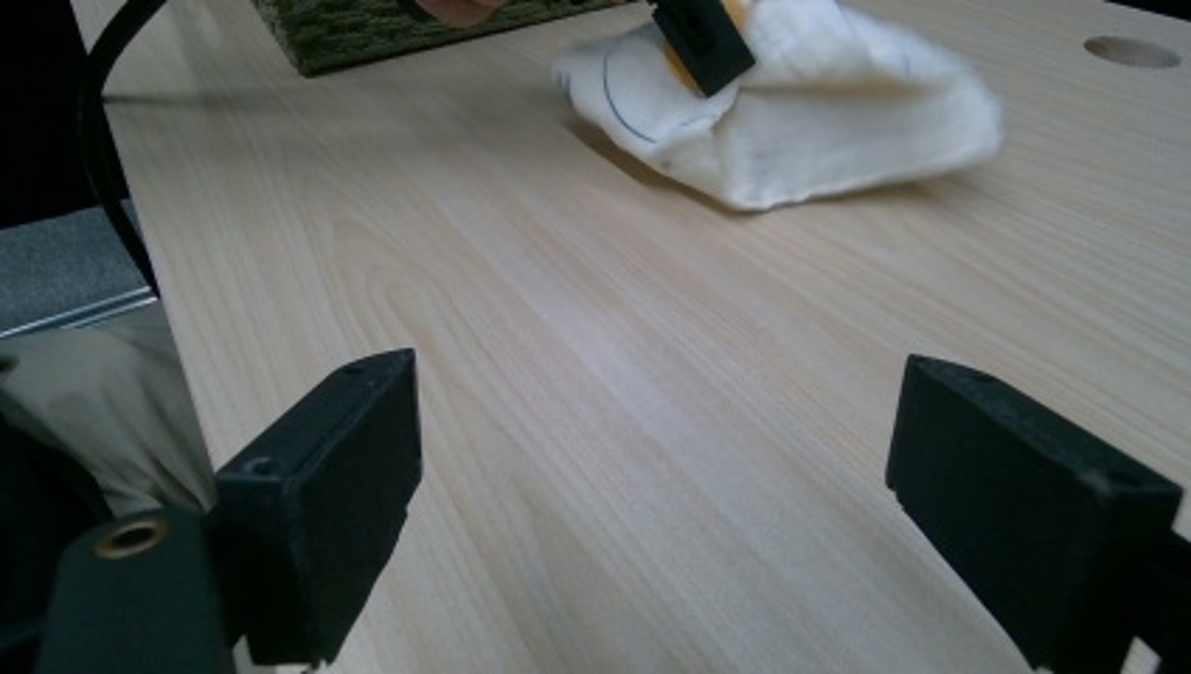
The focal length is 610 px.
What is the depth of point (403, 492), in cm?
9.3
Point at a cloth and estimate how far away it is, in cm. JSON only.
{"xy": [827, 127], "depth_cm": 24.9}
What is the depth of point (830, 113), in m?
0.247
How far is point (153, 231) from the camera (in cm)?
24.7
